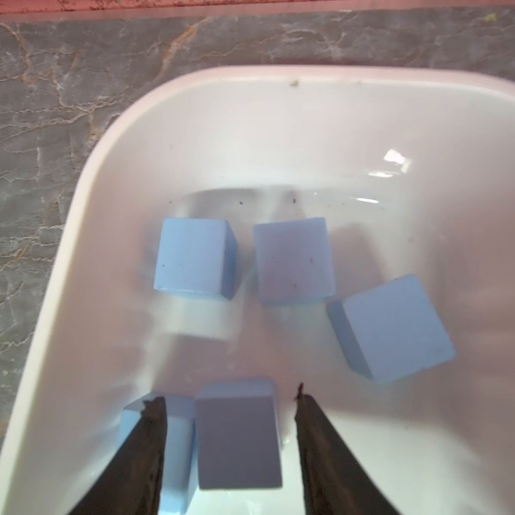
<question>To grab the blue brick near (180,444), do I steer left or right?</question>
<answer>left</answer>
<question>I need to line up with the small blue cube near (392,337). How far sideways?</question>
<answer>60 mm right</answer>
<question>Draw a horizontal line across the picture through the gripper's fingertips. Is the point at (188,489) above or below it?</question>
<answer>below</answer>
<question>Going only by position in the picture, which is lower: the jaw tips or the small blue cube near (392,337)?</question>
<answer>the jaw tips</answer>
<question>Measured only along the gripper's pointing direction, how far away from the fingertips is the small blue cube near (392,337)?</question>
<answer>20 mm</answer>
